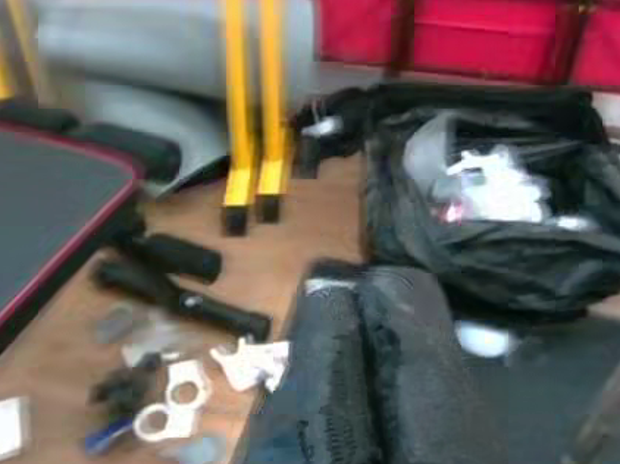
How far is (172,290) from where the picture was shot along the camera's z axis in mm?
1055

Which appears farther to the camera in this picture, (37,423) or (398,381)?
(37,423)

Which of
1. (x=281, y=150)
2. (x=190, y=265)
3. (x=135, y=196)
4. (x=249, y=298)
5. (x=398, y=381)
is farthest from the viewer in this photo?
(x=281, y=150)

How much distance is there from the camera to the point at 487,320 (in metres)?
1.05

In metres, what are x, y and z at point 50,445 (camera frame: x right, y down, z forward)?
(-0.386, 0.318, 0.920)

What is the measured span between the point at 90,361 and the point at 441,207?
67.4cm

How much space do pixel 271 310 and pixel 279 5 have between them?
1.951ft

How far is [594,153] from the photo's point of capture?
1.09m

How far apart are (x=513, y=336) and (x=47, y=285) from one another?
2.585ft

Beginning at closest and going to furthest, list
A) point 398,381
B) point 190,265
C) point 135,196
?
point 398,381 → point 135,196 → point 190,265

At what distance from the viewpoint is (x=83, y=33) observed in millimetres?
1160

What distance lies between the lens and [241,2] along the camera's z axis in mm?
1121

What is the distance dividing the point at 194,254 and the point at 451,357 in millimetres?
850

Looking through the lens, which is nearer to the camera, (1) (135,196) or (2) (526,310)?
(1) (135,196)

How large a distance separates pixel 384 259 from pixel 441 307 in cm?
92.4

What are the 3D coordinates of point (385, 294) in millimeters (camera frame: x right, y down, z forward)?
(11, 9, 90)

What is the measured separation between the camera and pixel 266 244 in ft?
4.11

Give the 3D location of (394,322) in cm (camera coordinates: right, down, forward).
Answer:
(1.2, 1.2, 8.2)

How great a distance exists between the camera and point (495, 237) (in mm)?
991

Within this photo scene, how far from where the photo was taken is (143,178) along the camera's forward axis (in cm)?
70.2

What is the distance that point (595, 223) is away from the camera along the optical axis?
104.7 centimetres

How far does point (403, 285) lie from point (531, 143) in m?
1.13
